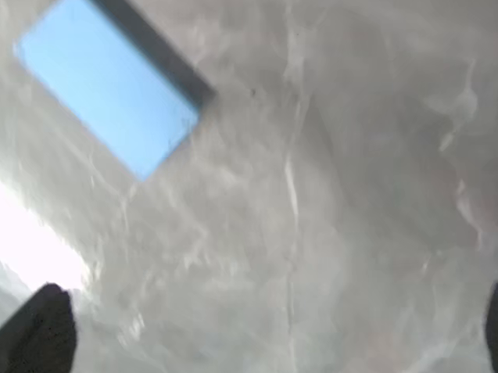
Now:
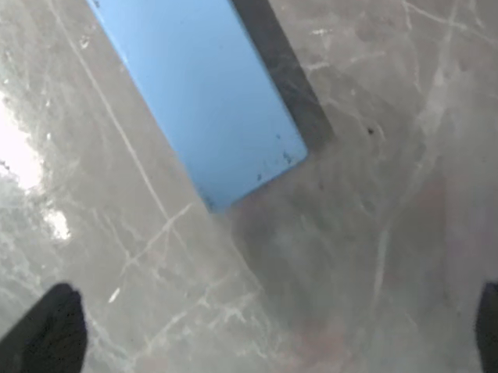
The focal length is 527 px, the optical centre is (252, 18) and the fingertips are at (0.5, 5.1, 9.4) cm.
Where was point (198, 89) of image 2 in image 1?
[109, 95]
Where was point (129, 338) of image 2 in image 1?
[118, 301]
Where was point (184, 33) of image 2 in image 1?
[90, 60]
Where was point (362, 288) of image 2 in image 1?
[283, 212]
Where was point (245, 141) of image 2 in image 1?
[151, 122]
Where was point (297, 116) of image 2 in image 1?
[193, 98]
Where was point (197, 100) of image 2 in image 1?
[114, 105]
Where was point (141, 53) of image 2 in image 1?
[66, 83]
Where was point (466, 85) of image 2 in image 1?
[314, 39]
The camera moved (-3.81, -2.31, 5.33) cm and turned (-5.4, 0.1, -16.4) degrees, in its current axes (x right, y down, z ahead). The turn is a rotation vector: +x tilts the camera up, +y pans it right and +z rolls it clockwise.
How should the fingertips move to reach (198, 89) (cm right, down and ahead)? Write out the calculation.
Same point in image 1: (109, 95)
Lens distortion: small
With the camera's turn undone = (109, 95) rotated by (5.4, -0.1, 16.4) degrees = (100, 2)
Disparity in x = 100 - 198 = -98 px
Pixels from centre = 100 - 252 = -152 px
Depth = (focal length * move right - pixels from centre * move ahead) / disparity = (527 * (-3.81) - (-152) * 5.33) / (-98) = (-2007.87 - (-810.16)) / (-98) = -1197.71 / (-98) = 12.2 cm
Right of the camera: about -1.2 cm
Down from the camera: about 1.5 cm
From the fingertips = (right, down, depth) - fingertips = (-1.2, 1.5, 12.2) - (0.5, 5.1, 9.4) = (-1.7, -3.6, 2.8) cm
Between the fingers? no
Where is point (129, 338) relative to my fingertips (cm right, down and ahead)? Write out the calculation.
Same point in image 1: (118, 301)
Lens distortion: small
With the camera's turn undone = (118, 301) rotated by (5.4, -0.1, 16.4) degrees = (58, 194)
Disparity in y = 194 - 338 = -144 px
Pixels from centre = 194 - 18 = 176 px
Depth = (focal length * move down - pixels from centre * move ahead) / disparity = (527 * (-2.31) - 176 * 5.33) / (-144) = (-1217.37 - 938.08) / (-144) = -2155.45 / (-144) = 15.0 cm
Right of the camera: about -3.5 cm
Down from the camera: about 8.5 cm
From the fingertips = (right, down, depth) - fingertips = (-3.5, 8.5, 15.0) - (0.5, 5.1, 9.4) = (-4.0, 3.4, 5.6) cm
Between the fingers? no
